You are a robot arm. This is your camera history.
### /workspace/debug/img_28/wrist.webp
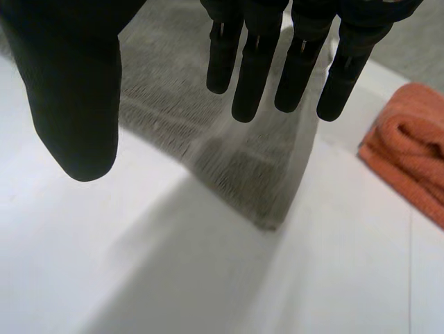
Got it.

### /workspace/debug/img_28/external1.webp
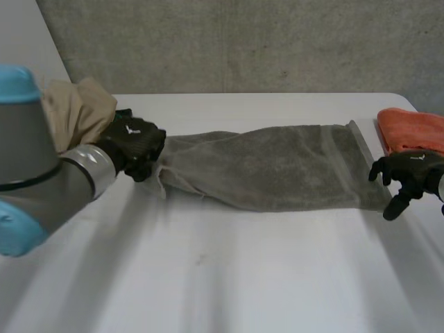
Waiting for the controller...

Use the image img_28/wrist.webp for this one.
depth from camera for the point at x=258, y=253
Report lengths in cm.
I'd say 20.9 centimeters.
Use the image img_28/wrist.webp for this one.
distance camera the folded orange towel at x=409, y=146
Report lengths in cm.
Somewhere near 27.3 centimeters.
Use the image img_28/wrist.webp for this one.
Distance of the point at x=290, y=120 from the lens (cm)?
Approximately 32.3 centimeters.
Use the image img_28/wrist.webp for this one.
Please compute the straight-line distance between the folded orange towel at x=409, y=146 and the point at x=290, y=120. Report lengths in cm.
About 12.4 centimeters.
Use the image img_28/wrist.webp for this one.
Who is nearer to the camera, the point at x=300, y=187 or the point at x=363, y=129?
The point at x=300, y=187 sits closer.
